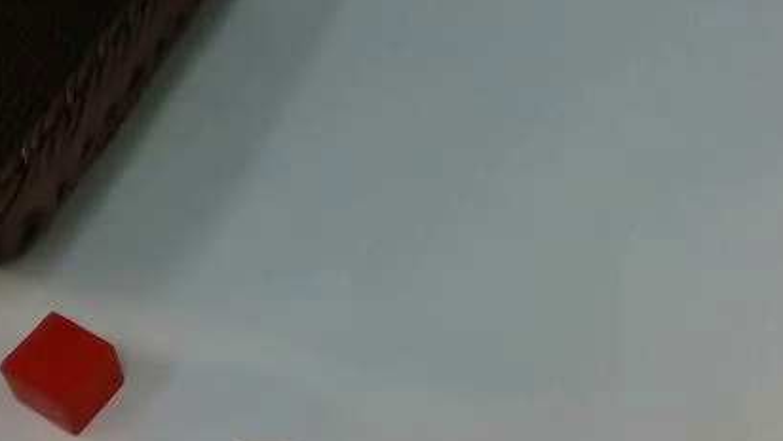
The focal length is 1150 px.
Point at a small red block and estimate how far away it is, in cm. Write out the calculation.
Location: (61, 369)
Opposite edges: (28, 335), (101, 408)
Apparent size = sqrt((101 - 28)**2 + (408 - 335)**2) = 103 px
Physical size ~ 3.8 cm
Distance from the camera = focal length * physical size / apparent size = 1150 * 3.8 / 103 = 42.4 cm
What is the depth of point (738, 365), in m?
0.442
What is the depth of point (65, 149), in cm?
45.8
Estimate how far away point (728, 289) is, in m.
0.466
